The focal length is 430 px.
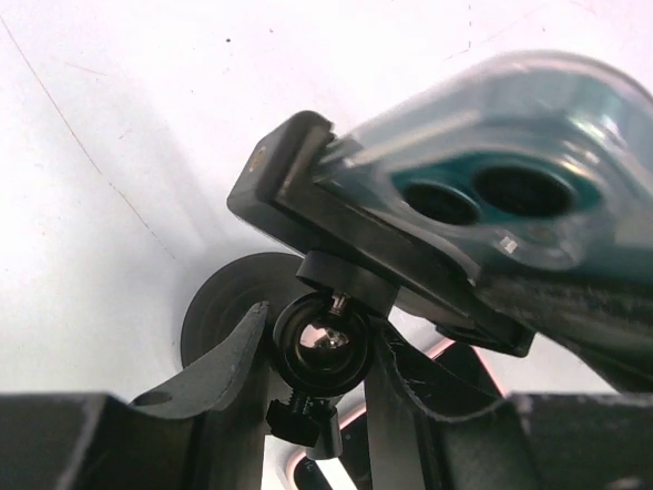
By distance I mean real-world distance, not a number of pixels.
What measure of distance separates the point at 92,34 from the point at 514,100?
12.72 inches

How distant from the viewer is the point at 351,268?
11.9 centimetres

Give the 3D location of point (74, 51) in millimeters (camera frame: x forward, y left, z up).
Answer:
(290, 169, 130)

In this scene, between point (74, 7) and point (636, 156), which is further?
point (74, 7)

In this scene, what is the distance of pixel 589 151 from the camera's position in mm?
61

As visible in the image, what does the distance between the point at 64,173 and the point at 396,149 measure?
26.5 cm

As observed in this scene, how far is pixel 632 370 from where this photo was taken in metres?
0.104

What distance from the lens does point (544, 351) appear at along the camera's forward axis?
319 mm

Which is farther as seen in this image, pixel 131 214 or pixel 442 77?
pixel 442 77

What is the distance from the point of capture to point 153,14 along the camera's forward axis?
307 mm

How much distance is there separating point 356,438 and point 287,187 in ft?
0.715

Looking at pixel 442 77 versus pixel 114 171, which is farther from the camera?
pixel 442 77

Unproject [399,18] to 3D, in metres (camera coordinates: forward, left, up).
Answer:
(0.350, -0.059, 0.182)

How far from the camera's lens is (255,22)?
32.2 centimetres

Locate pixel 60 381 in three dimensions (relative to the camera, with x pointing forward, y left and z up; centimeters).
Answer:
(24.9, 15.6, -8.0)

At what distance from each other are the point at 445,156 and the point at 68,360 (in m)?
0.263

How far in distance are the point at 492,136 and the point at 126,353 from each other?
25.7 cm

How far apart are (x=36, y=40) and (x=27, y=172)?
92mm

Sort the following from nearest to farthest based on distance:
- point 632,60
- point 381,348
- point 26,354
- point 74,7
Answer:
point 381,348
point 26,354
point 74,7
point 632,60

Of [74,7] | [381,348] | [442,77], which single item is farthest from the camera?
[442,77]

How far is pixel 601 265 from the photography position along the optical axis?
0.084 metres

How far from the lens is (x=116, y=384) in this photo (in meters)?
0.255

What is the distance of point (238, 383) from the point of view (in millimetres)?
85
